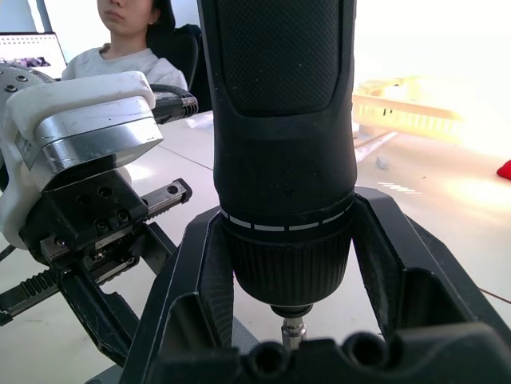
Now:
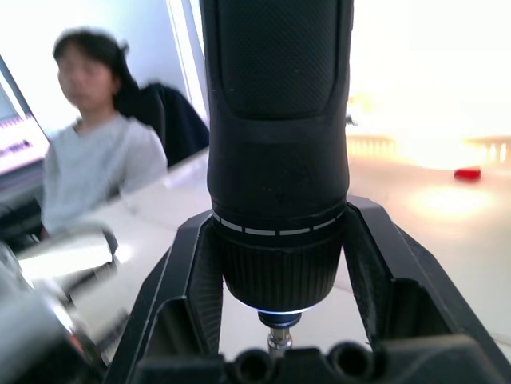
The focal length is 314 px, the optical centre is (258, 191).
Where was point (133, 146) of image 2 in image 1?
[159, 80]
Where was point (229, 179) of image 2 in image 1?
on the gripper
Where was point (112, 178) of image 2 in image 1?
hidden
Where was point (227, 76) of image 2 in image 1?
on the gripper
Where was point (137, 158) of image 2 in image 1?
hidden
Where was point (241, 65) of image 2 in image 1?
on the gripper
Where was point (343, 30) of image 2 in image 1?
on the gripper
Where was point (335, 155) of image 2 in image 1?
on the gripper
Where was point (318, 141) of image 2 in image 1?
on the gripper
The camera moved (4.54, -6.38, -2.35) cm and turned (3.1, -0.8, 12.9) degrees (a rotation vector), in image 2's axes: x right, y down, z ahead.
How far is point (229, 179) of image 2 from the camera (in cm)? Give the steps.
Same point in image 1: it moves with the camera, so can't triangulate
Depth ≈ 7.3 cm
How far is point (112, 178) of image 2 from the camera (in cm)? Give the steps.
Same point in image 1: hidden, so can't triangulate
Depth ≈ 96.7 cm
